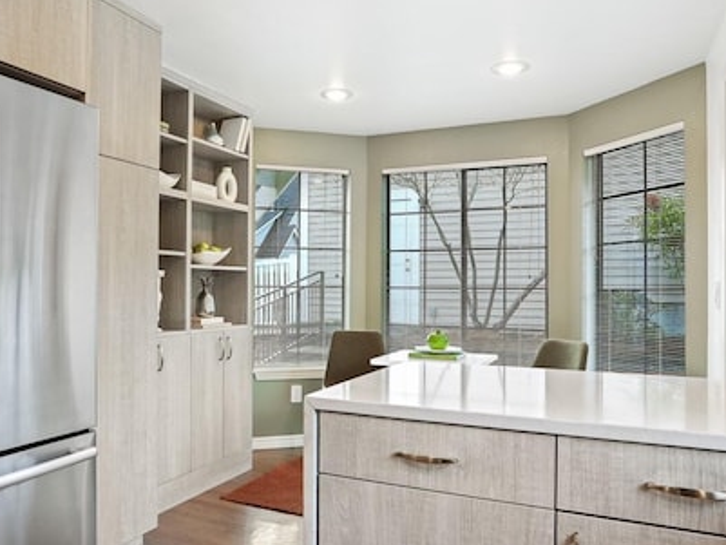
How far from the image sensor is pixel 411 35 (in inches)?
123

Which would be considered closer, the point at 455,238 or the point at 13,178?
the point at 13,178

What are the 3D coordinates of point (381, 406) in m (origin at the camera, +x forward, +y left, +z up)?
(1.47, -0.04, -0.32)

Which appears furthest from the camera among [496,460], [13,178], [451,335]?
[451,335]

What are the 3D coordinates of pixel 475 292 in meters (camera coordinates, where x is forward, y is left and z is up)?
(4.96, -0.88, -0.16)

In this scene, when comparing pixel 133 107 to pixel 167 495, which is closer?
pixel 133 107

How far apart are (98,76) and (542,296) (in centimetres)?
344

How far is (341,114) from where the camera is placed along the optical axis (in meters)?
4.58

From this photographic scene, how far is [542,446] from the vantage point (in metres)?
1.32

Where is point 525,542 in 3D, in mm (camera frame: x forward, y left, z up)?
(1319, -345, -576)

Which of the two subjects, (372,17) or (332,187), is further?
(332,187)

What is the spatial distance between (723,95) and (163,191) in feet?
9.21

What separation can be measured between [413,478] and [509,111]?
3.63 metres

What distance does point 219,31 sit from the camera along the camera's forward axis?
3051mm

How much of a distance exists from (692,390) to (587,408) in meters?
0.46

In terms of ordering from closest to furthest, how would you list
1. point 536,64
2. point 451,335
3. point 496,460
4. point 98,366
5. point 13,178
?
point 496,460
point 13,178
point 98,366
point 536,64
point 451,335

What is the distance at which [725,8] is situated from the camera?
2873 mm

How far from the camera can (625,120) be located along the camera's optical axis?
4.10 metres

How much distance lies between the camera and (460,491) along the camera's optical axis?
54.2 inches

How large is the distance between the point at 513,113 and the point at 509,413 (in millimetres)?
3611

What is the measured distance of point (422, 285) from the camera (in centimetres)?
510

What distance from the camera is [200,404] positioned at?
12.0ft

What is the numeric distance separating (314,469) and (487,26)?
92.8 inches
